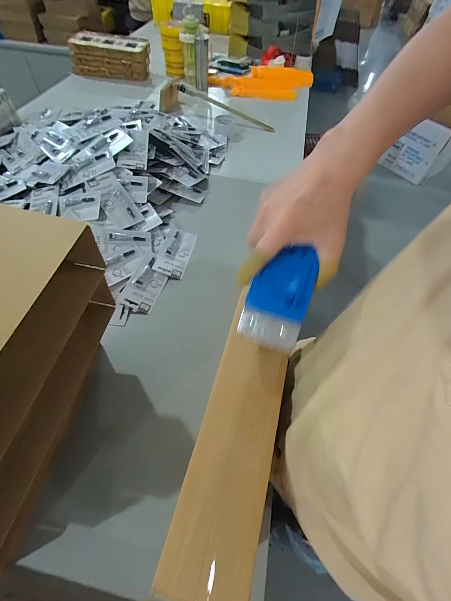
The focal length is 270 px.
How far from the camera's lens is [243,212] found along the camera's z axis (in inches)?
32.41

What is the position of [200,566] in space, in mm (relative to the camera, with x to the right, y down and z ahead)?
(-22, 238, 243)

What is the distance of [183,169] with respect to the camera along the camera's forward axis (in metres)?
0.859

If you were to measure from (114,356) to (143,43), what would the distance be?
61.26 inches

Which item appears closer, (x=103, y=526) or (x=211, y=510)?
(x=211, y=510)

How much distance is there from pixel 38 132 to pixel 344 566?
1274 millimetres

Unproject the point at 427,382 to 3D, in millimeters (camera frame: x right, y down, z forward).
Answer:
(142, 58, 191)

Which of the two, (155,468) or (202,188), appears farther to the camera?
(202,188)

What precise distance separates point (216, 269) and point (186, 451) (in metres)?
0.424

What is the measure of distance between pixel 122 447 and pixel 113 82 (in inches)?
64.39

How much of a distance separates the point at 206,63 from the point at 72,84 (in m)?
0.663

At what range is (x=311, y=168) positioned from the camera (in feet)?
0.846

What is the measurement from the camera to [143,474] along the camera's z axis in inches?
17.89

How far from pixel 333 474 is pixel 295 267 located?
209mm

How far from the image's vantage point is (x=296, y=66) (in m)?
1.493

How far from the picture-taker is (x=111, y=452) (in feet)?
1.532

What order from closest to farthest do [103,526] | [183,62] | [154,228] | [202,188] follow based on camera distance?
1. [103,526]
2. [154,228]
3. [202,188]
4. [183,62]

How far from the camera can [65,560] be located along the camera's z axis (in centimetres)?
39.1

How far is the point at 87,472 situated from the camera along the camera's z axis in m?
0.448

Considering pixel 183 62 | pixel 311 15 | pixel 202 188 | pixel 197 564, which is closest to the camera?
pixel 197 564

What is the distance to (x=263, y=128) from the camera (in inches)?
44.28

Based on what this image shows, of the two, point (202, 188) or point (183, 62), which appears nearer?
point (202, 188)

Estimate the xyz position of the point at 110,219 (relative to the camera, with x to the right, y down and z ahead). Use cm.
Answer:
(-29.0, -20.4, 68.5)
